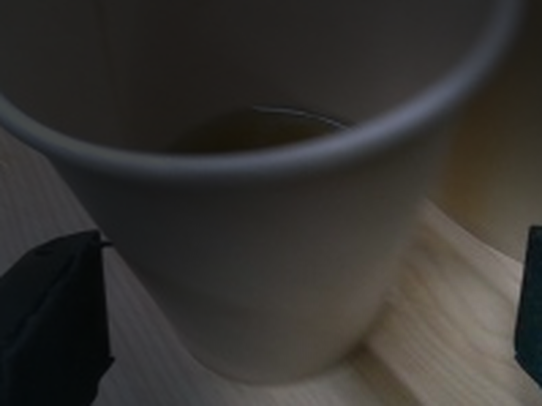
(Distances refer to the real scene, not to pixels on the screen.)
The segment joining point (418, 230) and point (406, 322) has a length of 0.027 meters.
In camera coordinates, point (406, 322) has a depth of 0.137 meters.
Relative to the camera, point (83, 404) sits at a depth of 0.083 meters.
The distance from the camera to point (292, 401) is 0.128 meters.
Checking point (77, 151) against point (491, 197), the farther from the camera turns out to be point (491, 197).
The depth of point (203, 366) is 0.134 meters.
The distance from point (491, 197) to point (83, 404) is 0.103 meters.
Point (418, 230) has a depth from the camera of 0.152 meters.
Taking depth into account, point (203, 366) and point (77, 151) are 0.085 meters apart.
